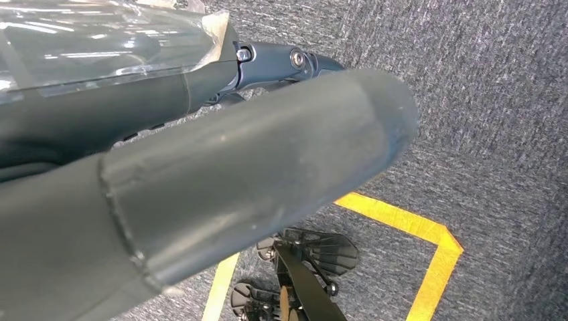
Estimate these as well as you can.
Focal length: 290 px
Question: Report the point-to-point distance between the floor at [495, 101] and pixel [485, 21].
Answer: Around 16.9 centimeters, point to point.

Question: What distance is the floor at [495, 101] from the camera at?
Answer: 61.7 centimeters, roughly.

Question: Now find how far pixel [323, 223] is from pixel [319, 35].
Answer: Looks like 44.2 centimeters.

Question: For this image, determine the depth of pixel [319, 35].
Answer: The depth is 65.7 centimeters.

